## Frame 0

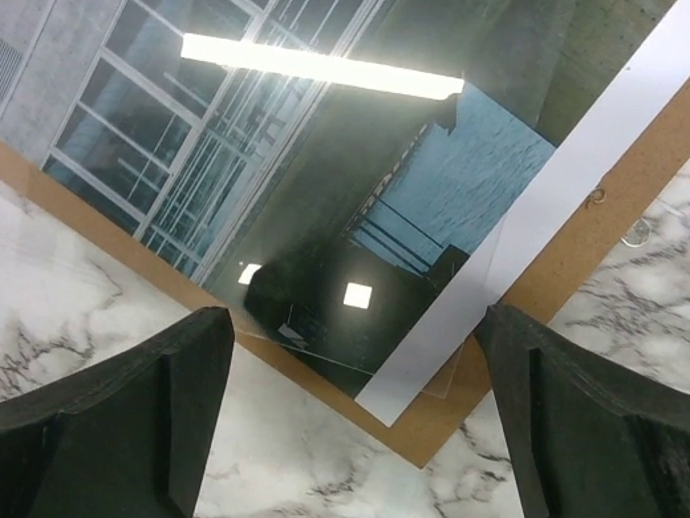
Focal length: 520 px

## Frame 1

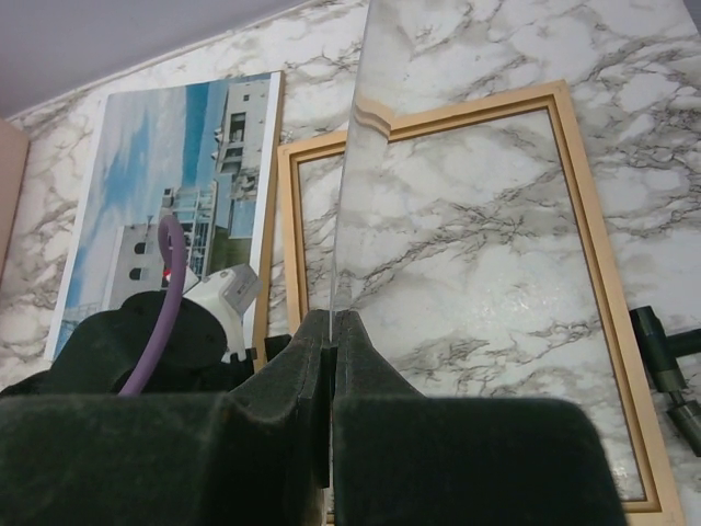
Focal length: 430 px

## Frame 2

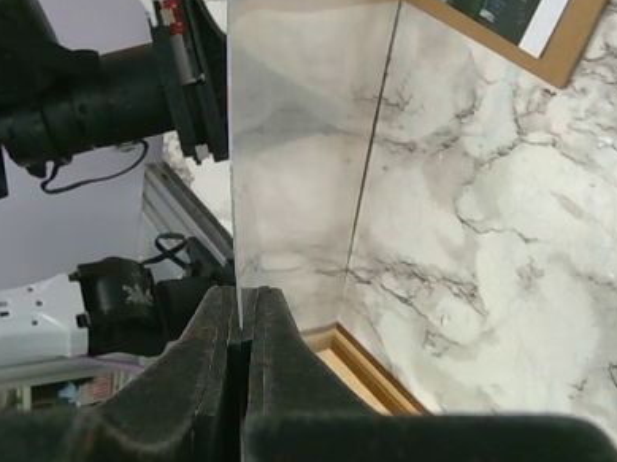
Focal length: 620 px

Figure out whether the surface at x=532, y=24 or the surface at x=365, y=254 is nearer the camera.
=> The surface at x=532, y=24.
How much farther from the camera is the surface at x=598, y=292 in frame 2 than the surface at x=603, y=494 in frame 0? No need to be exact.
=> 211 mm.
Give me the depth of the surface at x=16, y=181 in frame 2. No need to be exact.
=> 789 mm.
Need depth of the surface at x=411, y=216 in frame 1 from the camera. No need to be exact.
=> 489 mm.
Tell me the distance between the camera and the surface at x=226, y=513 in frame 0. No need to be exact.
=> 195 mm.
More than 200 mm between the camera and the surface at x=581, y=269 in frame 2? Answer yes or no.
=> Yes.
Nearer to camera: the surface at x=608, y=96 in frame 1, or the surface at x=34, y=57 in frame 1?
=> The surface at x=608, y=96 in frame 1.
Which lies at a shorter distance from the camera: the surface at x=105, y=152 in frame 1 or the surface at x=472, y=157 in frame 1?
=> The surface at x=472, y=157 in frame 1.
